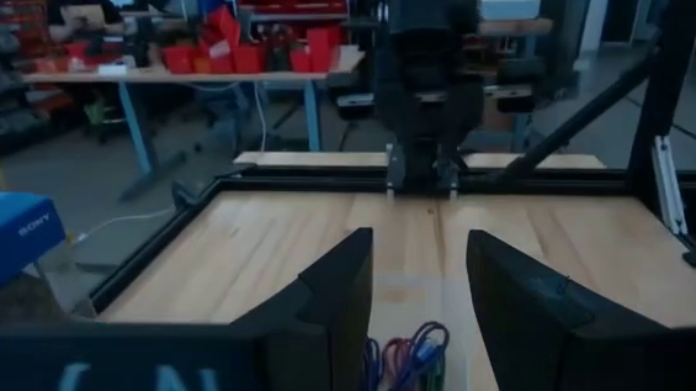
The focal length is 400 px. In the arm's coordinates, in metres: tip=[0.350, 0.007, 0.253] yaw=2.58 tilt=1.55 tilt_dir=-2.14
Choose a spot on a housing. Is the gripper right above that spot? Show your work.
Housing: at (179, 358)
Spot straight below the gripper: below the picture
Offset right in the picture ≈ -0.027 m
Offset up in the picture ≈ -0.069 m (as if seen from straight overhead; perspective puts the point's pixel above the landing spot)
Picture right, in the arm's axes = (cos(yaw), sin(yaw)) = (cos(2.58), sin(2.58)) = (-0.846, 0.533)
Picture up, in the arm's axes = (-sin(yaw), cos(yaw)) = (-0.533, -0.846)
Move = offset right × picture right + offset up × picture up = -0.027 × (-0.846, 0.533) + (-0.069) × (-0.533, -0.846) = (0.060, 0.044) m
Target = tip + move = (0.350, 0.007) + (0.060, 0.044) = (0.410, 0.051) m
Distance to move = √(0.060² + 0.044²) = 0.074 m
Lined up (within 0.02 m)? 0.074 ≥ 0.02, so no
